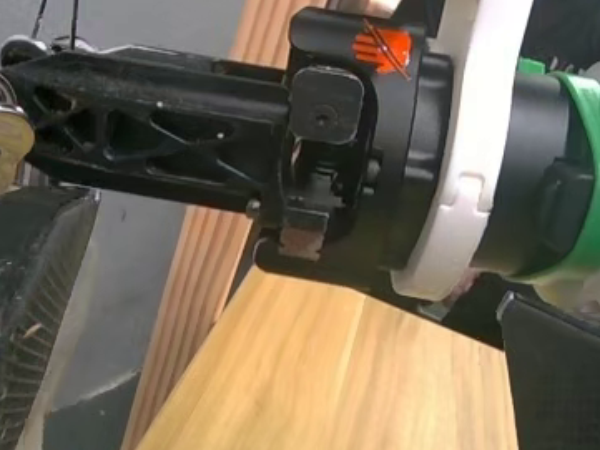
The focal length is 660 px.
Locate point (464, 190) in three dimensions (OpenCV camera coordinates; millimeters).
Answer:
(29, -6, 118)

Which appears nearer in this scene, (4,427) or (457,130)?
(4,427)

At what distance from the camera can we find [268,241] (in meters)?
0.128

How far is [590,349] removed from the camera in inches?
3.36

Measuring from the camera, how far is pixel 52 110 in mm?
113

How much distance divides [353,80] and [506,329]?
0.048 metres

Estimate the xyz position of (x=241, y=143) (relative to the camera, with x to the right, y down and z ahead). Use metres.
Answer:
(-0.010, -0.014, 0.116)

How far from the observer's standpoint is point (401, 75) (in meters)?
0.117

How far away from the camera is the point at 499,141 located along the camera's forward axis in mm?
117

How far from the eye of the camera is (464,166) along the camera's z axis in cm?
11.7

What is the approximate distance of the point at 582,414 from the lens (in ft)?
0.272

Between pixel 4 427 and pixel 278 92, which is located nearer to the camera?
pixel 4 427

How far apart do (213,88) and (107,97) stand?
1.8 cm

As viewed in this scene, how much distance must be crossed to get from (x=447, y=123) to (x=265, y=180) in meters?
0.034

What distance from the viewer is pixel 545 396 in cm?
9.2

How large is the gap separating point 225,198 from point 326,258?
0.023 m

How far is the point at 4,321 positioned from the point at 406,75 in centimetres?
8.2

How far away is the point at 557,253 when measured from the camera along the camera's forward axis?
12.4 cm

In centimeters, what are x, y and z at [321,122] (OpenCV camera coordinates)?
(0.4, -1.8, 11.3)

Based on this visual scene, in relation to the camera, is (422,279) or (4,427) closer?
(4,427)

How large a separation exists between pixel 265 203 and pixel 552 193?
5.2 cm
